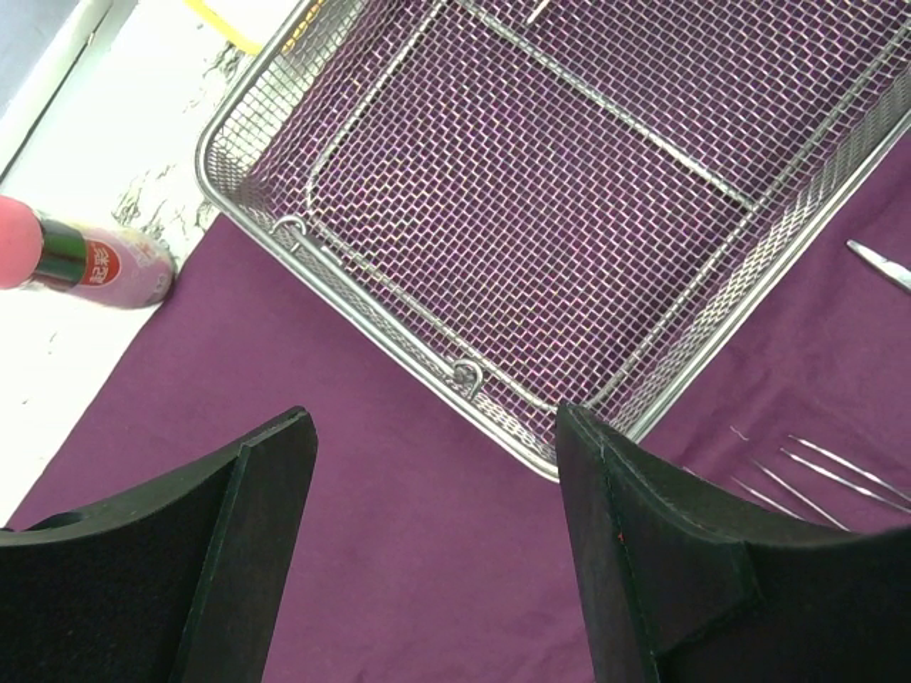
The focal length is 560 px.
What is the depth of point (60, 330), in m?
0.36
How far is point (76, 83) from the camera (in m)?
0.37
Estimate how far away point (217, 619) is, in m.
0.09
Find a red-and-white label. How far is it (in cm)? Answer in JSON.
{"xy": [103, 262], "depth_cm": 28.9}
